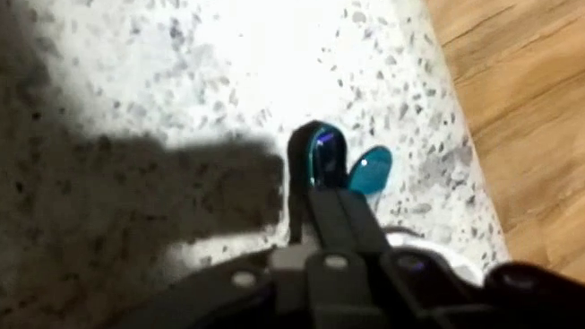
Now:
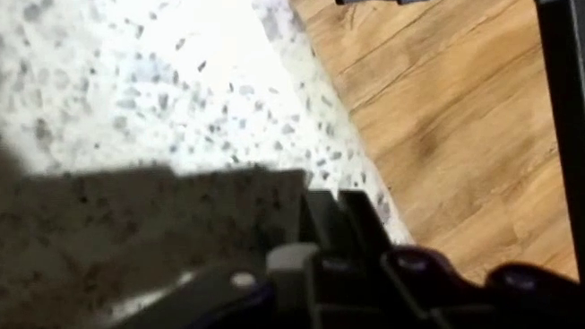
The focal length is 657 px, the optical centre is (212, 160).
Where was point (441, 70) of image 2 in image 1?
[488, 84]
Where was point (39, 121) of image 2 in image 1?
[174, 21]
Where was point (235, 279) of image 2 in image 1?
on the gripper
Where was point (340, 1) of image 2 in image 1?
out of view
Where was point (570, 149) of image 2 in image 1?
out of view
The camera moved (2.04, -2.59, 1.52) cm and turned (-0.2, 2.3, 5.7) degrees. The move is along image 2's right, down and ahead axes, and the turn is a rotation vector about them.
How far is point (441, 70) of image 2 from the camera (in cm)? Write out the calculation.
Match in image 1: (488, 84)
Lens distortion: small
With the camera's turn undone = (488, 84) rotated by (0.2, -2.3, -5.7) degrees = (449, 58)
Parallax in y = 58 - 70 = -12 px
Pixels from centre = 58 - 160 = -102 px
Depth = (focal length × move down - pixels from centre × move ahead) / parallax = (657 × (-2.59) - (-102) × 1.52) / (-12) = (-1701.63 - (-155.04)) / (-12) = -1546.59 / (-12) = 128.9 cm
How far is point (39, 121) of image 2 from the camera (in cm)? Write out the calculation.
Match in image 1: (174, 21)
Lens distortion: small
With the camera's turn undone = (174, 21) rotated by (0.2, -2.3, -5.7) degrees = (134, 24)
Parallax in y = 24 - 121 = -97 px
Pixels from centre = 24 - 160 = -136 px
Depth = (focal length × move down - pixels from centre × move ahead) / parallax = (657 × (-2.59) - (-136) × 1.52) / (-97) = (-1701.63 - (-206.72)) / (-97) = -1494.91 / (-97) = 15.4 cm
